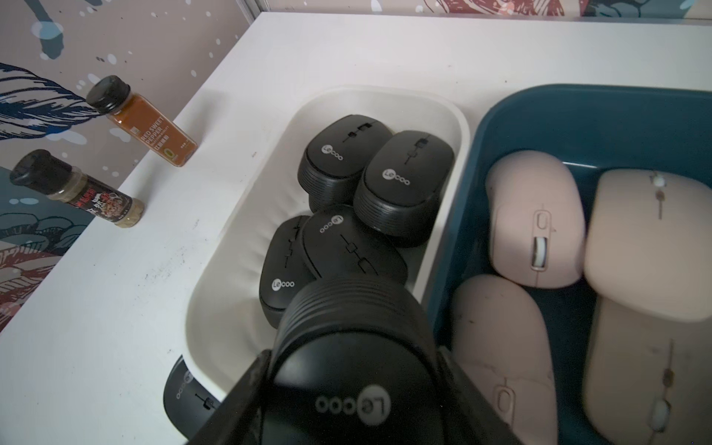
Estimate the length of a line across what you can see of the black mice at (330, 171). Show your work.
True size ~ 9.4 cm
Opposite edges: (309, 206), (364, 116)
Apparent size = sqrt((364 - 309)**2 + (206 - 116)**2) = 105 px
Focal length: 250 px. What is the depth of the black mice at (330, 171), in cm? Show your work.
Distance = focal length * true size / apparent size = 250 * 9.4 / 105 = 22.4 cm
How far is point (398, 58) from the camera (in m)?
0.329
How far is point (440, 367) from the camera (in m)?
0.076
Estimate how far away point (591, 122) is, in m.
0.181
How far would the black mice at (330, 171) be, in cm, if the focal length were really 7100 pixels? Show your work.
Distance = focal length * true size / apparent size = 7100 * 9.4 / 105 = 635.6 cm
